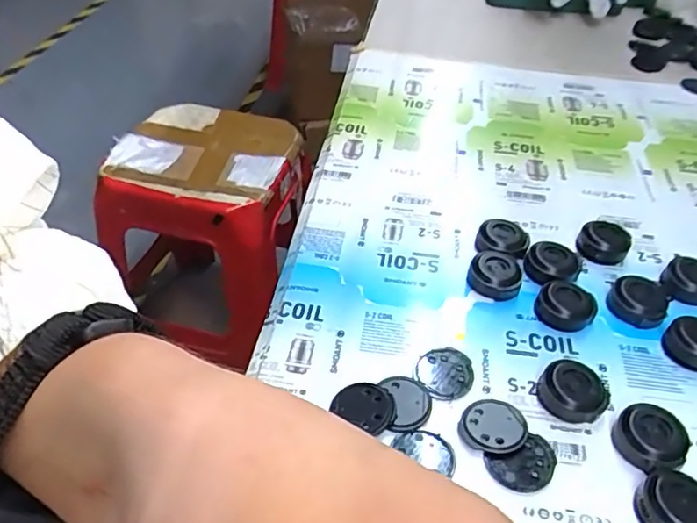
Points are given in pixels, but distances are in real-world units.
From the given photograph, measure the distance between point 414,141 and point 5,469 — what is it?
367 millimetres

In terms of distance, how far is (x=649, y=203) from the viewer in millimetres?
405

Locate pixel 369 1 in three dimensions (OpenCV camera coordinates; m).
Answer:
(0.057, -0.721, 1.625)

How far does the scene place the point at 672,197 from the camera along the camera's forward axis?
412 mm

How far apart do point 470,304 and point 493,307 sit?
0.50 inches

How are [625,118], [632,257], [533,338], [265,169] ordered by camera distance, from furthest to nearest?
[265,169]
[625,118]
[632,257]
[533,338]

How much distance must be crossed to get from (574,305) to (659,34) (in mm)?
438

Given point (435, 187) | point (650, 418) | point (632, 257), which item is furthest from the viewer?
point (435, 187)

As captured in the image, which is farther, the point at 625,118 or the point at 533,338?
the point at 625,118

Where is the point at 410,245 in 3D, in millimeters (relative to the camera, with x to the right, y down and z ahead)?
(39, -10, 366)

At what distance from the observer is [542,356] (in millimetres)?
306

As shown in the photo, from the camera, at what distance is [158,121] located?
3.466 feet

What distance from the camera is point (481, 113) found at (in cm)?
48.5

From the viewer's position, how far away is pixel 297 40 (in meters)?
1.810

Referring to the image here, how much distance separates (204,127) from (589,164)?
78.0cm

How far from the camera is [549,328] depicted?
318 millimetres

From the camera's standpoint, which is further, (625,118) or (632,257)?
(625,118)

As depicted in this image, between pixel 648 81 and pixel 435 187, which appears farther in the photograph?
pixel 648 81

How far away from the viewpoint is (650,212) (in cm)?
39.8

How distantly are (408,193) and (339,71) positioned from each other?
1.298 meters

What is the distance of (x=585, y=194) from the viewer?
0.413 m

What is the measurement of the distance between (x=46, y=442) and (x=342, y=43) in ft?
5.075

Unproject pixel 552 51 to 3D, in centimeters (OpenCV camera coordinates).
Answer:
(25.5, -26.2, 73.2)
